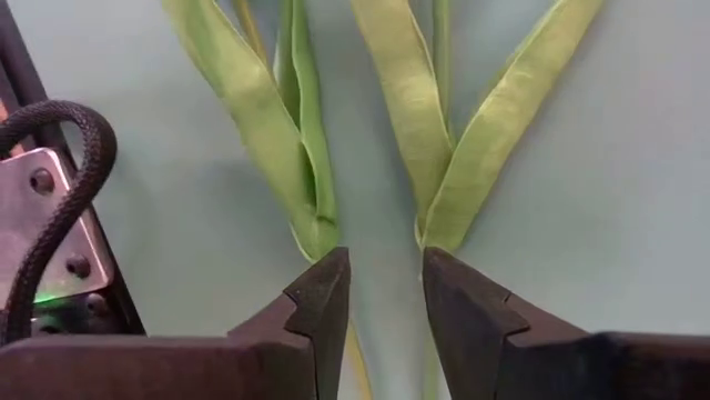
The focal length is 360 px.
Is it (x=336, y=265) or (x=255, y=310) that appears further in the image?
(x=255, y=310)

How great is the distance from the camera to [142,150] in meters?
0.119

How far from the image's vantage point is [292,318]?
0.062m

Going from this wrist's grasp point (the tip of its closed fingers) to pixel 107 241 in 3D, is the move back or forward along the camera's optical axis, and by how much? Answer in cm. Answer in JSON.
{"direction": "forward", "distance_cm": 1.9}

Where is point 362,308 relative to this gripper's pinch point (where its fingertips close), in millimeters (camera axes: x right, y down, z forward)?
(-8, 17, 12)

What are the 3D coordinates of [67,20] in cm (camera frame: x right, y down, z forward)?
(-9.3, -5.8, 11.4)

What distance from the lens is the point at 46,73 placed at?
0.385 feet

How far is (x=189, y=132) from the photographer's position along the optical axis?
0.115 meters

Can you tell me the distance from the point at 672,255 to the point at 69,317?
19.8 cm

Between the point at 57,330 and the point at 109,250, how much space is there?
33 millimetres

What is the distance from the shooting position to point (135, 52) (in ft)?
0.366

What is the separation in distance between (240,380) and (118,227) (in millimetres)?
120

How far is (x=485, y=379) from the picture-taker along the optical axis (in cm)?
6.8

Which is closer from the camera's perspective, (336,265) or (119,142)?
(336,265)

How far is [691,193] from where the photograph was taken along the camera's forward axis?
9.8 centimetres

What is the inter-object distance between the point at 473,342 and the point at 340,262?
3.6 cm

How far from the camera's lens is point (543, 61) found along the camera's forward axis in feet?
0.304

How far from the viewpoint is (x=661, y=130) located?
96mm

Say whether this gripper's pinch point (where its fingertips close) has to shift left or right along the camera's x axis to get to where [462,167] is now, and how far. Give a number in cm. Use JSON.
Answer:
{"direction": "right", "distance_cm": 1.9}

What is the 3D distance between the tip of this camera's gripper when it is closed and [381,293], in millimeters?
15

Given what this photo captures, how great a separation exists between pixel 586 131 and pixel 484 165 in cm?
3.0

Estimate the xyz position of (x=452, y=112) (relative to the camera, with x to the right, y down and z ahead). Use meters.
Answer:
(0.028, -0.026, 0.104)

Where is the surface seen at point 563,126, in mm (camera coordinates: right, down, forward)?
(58, -22, 100)

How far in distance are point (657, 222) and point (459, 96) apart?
0.067 m
